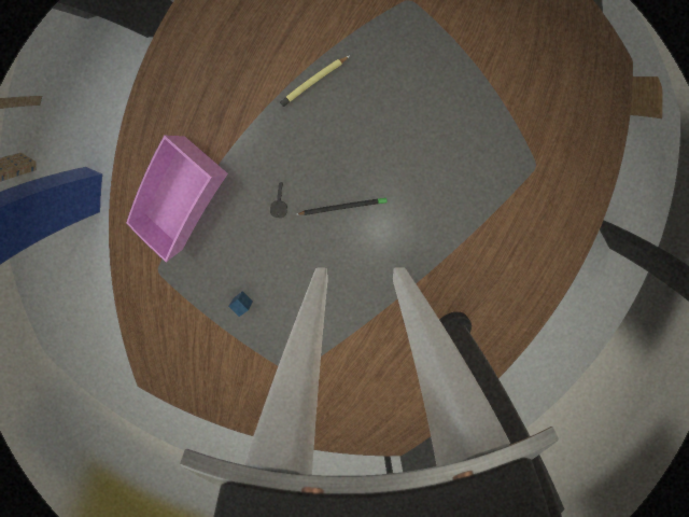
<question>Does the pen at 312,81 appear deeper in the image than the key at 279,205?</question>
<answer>no</answer>
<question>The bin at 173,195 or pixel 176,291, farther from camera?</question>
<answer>pixel 176,291</answer>
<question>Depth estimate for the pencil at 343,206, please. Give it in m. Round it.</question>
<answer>approximately 0.35 m</answer>
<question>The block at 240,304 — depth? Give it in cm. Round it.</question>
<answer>approximately 39 cm</answer>
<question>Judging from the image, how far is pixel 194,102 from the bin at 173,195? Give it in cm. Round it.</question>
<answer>approximately 16 cm</answer>
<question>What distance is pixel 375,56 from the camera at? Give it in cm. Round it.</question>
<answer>approximately 26 cm</answer>
